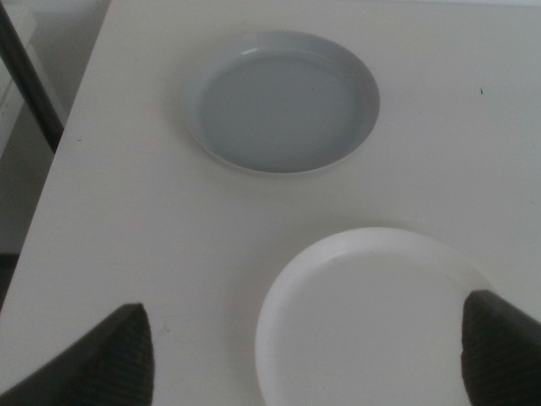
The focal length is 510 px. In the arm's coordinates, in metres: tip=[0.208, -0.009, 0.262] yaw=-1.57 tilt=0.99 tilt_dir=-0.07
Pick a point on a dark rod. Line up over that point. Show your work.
Dark rod: at (10, 54)
Spot straight below the gripper: below the image
Error right in the image ≈ -0.217 m
Error up in the image ≈ 0.301 m
Image right, in the arm's axes = (cos(yaw), sin(yaw)) = (cos(-1.57), sin(-1.57)) = (0.001, -1.000)
Image up, in the arm's axes = (-sin(yaw), cos(yaw)) = (1.000, 0.001)
Move = error right * image right + error up * image up = -0.217 * (0.001, -1.000) + 0.301 * (1.000, 0.001) = (0.301, 0.217) m
Goal = tip + move = (0.208, -0.009) + (0.301, 0.217) = (0.509, 0.208) m
Distance to move = sqrt(0.301^2 + 0.217^2) = 0.371 m
Lined up already (within 0.02 m)? 0.371 >= 0.02, so no
